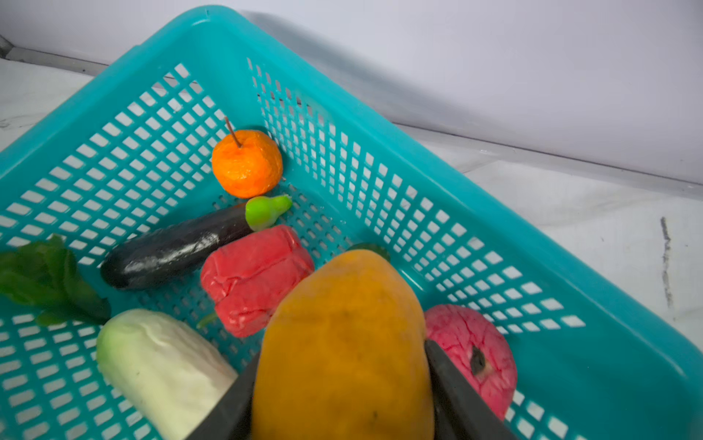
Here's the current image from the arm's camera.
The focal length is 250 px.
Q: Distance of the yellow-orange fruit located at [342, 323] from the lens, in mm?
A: 68 mm
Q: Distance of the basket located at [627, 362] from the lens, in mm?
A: 104 mm
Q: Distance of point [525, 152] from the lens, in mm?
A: 247 mm
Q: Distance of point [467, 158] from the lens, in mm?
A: 237 mm
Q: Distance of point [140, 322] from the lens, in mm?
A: 175 mm
